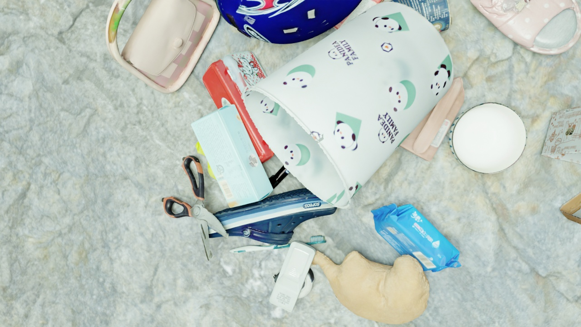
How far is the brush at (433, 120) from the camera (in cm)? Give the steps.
Edges: (462, 79), (404, 148)
Physical span across the view ~ 15.4 cm
Span in the image = sqrt((462 - 404)**2 + (148 - 79)**2) = 90 px
Focal length ~ 420 px
Distance = focal length * physical span / span in the image = 420 * 15.4 / 90 = 71.9 cm
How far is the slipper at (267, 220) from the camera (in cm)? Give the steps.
Edges: (228, 234), (331, 205)
Physical span across the view ~ 19.5 cm
Span in the image = sqrt((331 - 228)**2 + (234 - 205)**2) = 107 px
Distance = focal length * physical span / span in the image = 420 * 19.5 / 107 = 76.5 cm
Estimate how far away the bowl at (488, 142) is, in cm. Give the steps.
Edges: (450, 138), (526, 138)
Physical span across the view ~ 13.0 cm
Span in the image = 526 - 450 = 76 px
Distance = focal length * physical span / span in the image = 420 * 13.0 / 76 = 71.8 cm
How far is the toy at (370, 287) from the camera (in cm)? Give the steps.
Edges: (312, 263), (424, 272)
Physical span across the view ~ 20.1 cm
Span in the image = sqrt((424 - 312)**2 + (272 - 263)**2) = 112 px
Distance = focal length * physical span / span in the image = 420 * 20.1 / 112 = 75.4 cm
